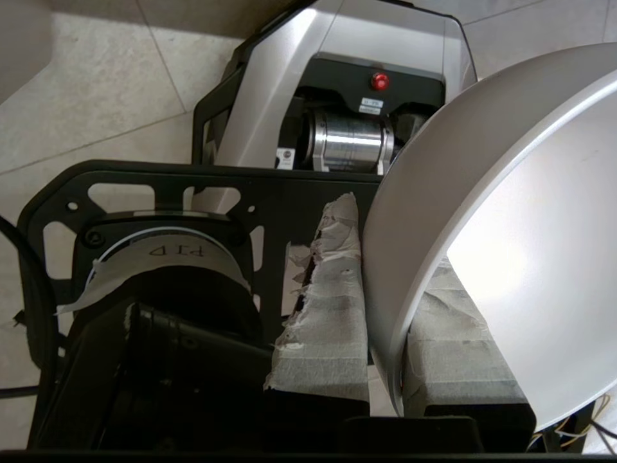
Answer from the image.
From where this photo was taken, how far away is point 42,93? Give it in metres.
0.769 meters
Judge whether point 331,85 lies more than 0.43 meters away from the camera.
Yes
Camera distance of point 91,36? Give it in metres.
0.748 meters
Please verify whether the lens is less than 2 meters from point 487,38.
Yes
